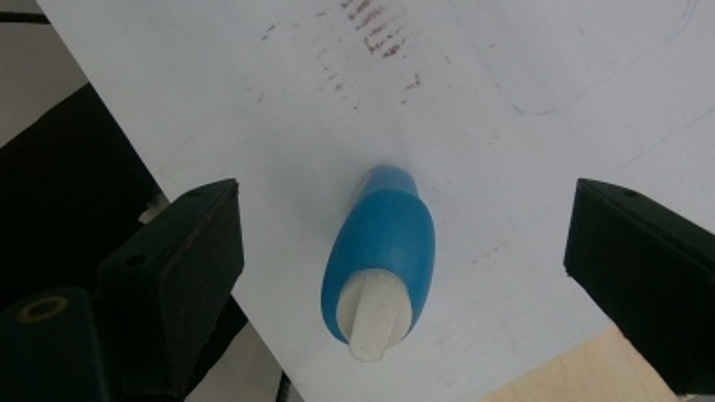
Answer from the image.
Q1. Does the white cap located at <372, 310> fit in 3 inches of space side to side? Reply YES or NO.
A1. YES

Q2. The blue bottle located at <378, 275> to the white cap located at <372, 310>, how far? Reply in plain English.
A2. distance from the blue bottle located at <378, 275> to the white cap located at <372, 310> is roughly 0.6 inches

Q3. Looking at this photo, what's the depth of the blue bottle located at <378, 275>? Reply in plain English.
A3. The camera's distance to the blue bottle located at <378, 275> comes out to 7.0 inches.

